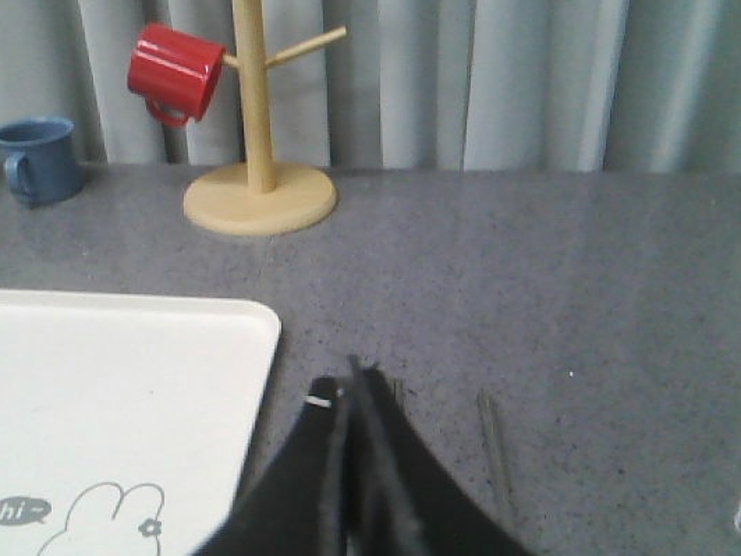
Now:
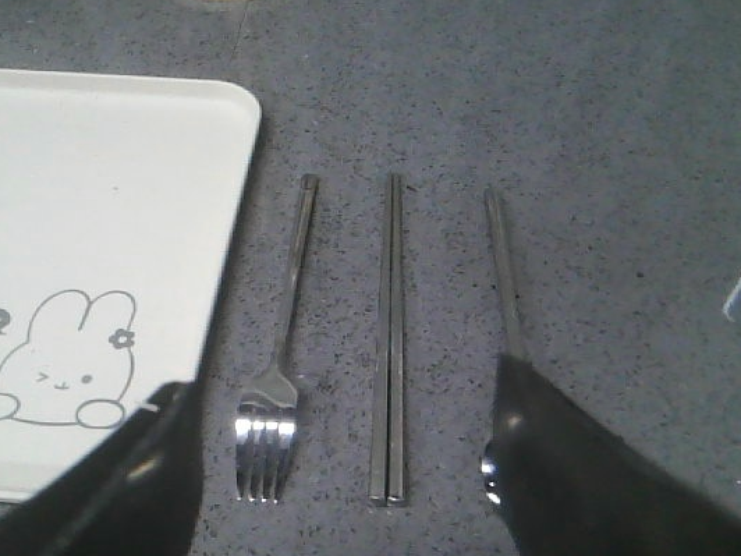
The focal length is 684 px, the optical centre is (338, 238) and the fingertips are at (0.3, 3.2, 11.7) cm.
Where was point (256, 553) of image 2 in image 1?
out of view
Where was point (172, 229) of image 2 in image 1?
[198, 427]
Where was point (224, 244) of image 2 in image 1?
[245, 441]
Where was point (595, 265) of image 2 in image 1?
[579, 462]
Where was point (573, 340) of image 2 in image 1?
[563, 531]
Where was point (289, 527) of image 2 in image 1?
out of view
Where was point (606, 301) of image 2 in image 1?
[591, 495]
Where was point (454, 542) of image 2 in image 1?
out of view
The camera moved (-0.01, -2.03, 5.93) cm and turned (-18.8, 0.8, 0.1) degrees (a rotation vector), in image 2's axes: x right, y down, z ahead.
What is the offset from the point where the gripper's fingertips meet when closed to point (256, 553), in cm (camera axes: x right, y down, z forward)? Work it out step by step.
In image 1: out of view, so can't triangulate
Estimated depth ≈ 26.0 cm
Right of the camera = (x − centre x) × depth / focal length = (256 − 338) × 26.0 / 684 = -3.1 cm
Down from the camera = (y − centre y) × depth / focal length = (553 − 238) × 26.0 / 684 = 12.0 cm
Offset = (right, down, depth) − fingertips = (-3.1, 12.0, 26.0) − (0.3, 3.2, 11.7) = (-3.4, 8.8, 14.3) cm
Between the fingers? no
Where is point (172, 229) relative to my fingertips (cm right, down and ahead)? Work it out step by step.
In image 1: (198, 427)
Lens distortion: small
Without the rotation = (198, 427) rotated by (18.8, -0.8, -0.1) degrees = (193, 198)
Parallax in y = 198 − 229 = -31 px
Pixels from centre = 198 − 238 = -40 px
Depth = (focal length × move down − pixels from centre × move ahead) / parallax = (684 × (-2.03) − (-40) × 5.93) / (-31) = (-1388.52 − (-237.2)) / (-31) = -1151.32 / (-31) = 37.1 cm
Right of the camera = (x − centre x) × depth / focal length = (172 − 338) × 37.1 / 684 = -9.0 cm
Down from the camera = (y − centre y) × depth / focal length = (229 − 238) × 37.1 / 684 = -0.5 cm
Offset = (right, down, depth) − fingertips = (-9.0, -0.5, 37.1) − (0.3, 3.2, 11.7) = (-9.3, -3.7, 25.4) cm
Between the fingers? no
